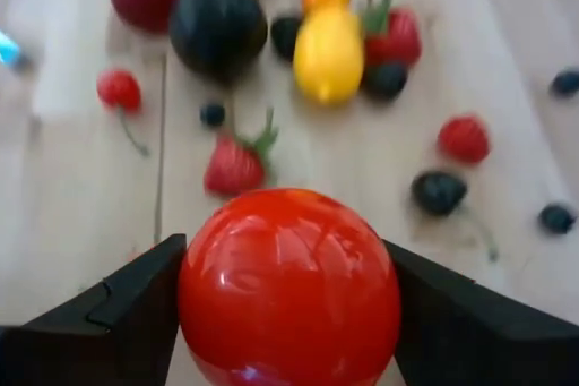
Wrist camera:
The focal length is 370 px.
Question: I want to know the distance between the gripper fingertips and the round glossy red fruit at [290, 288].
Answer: Close to 4 cm.

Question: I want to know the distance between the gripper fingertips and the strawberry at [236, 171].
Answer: Close to 8 cm.

